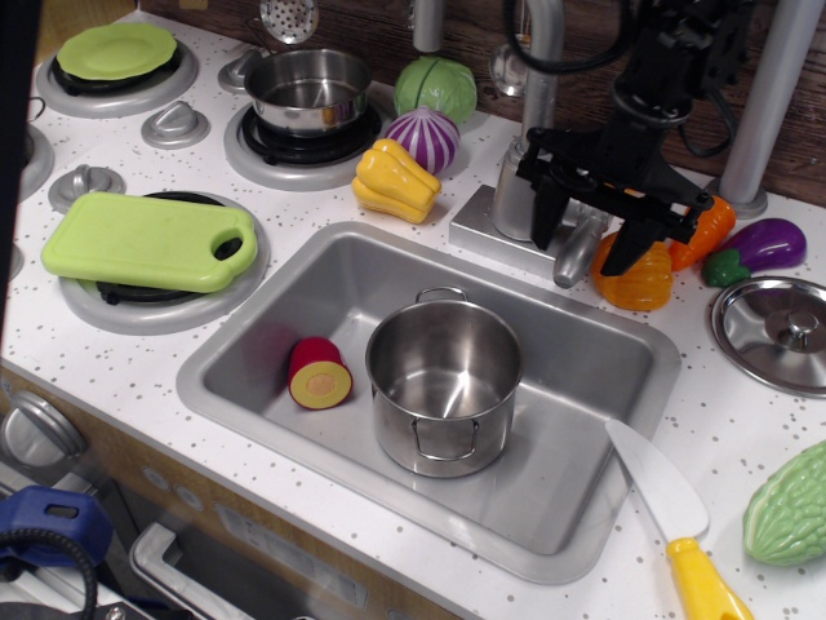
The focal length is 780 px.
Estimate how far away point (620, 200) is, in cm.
42.7
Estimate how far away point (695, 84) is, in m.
0.365
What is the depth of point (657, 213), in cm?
41.9
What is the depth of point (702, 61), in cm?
35.9
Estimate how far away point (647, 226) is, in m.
0.420
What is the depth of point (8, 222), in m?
0.143
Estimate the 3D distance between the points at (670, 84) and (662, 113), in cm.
1.5
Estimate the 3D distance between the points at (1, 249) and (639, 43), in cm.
30.6
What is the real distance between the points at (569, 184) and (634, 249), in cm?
5.1
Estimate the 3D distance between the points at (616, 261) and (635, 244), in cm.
1.8
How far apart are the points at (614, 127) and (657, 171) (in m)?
0.045
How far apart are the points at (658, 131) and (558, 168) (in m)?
0.061
